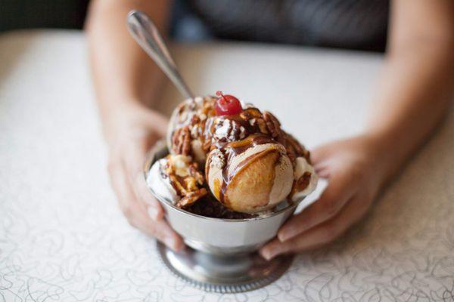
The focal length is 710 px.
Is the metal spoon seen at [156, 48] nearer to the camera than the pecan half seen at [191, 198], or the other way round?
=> The nearer one is the pecan half.
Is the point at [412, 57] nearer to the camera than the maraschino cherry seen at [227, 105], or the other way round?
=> The nearer one is the maraschino cherry seen at [227, 105].
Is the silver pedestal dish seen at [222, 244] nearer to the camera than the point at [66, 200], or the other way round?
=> The nearer one is the silver pedestal dish seen at [222, 244].
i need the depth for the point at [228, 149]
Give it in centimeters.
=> Approximately 45.3 centimeters.
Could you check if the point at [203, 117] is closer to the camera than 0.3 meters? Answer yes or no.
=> no
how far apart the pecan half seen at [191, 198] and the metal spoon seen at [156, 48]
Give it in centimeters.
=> It comes to 15.1 centimeters.
